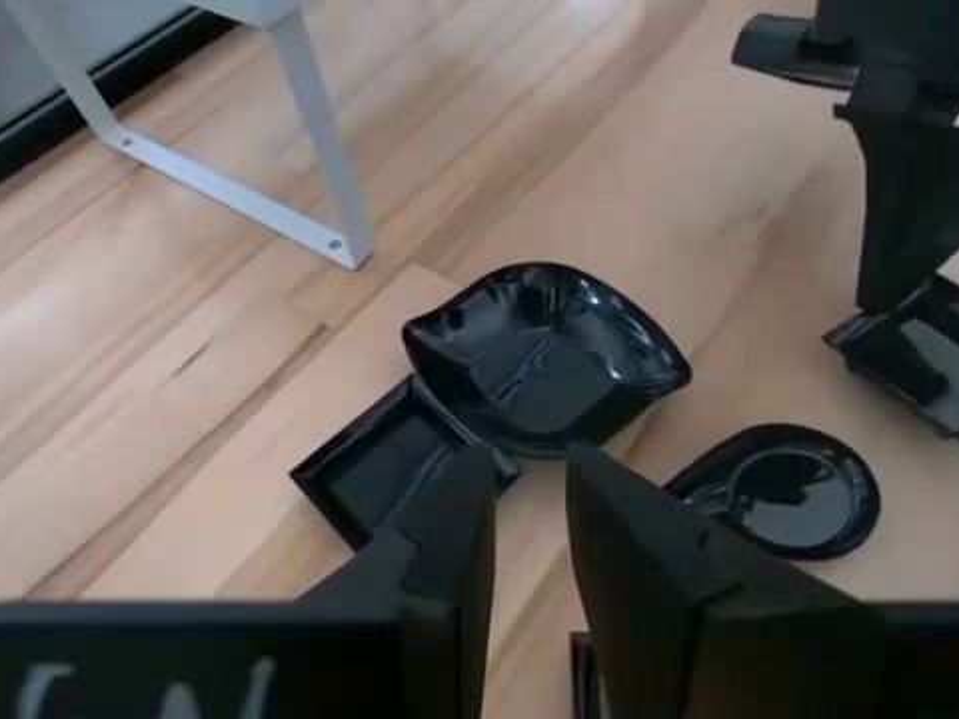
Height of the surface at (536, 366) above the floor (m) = 0.019
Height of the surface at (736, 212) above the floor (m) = 0.000
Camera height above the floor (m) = 0.236
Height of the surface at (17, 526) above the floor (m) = 0.000
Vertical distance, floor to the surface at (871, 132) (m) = 0.074
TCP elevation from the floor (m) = 0.133
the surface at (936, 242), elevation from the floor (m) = 0.051
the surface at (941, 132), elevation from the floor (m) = 0.084
